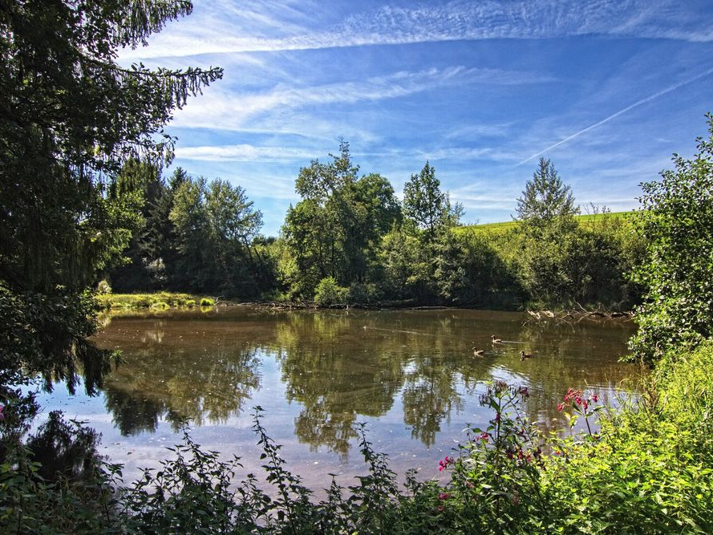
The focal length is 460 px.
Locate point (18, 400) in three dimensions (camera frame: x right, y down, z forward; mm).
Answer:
(-2801, 1102, 3838)

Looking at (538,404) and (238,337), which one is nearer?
(538,404)

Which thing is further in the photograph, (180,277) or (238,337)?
(180,277)

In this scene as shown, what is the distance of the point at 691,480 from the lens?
11.9 feet

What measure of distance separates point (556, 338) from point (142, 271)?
41.4 m

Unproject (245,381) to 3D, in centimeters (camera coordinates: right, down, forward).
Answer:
(-321, 328, 1330)

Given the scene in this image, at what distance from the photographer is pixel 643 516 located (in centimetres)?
311

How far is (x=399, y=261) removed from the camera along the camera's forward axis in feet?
132

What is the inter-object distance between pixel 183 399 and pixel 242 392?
59.7 inches

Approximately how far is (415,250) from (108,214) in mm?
34214

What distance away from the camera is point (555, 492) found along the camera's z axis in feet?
12.2

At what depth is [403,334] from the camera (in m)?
23.6

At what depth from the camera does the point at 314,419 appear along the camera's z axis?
9813mm

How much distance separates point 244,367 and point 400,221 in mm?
41405

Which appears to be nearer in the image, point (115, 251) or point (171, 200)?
point (115, 251)

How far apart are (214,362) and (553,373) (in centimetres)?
1092

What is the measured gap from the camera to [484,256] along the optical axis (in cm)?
3908

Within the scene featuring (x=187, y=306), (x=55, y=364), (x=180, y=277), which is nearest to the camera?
(x=55, y=364)

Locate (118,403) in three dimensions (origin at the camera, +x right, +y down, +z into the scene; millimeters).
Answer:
(-5508, 3136, 10702)

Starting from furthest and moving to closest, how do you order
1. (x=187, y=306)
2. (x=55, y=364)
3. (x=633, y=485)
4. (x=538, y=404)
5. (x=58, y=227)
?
(x=187, y=306) > (x=538, y=404) > (x=55, y=364) > (x=58, y=227) > (x=633, y=485)

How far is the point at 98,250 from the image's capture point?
8130 millimetres

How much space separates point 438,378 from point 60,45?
1174 centimetres

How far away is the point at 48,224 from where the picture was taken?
610cm
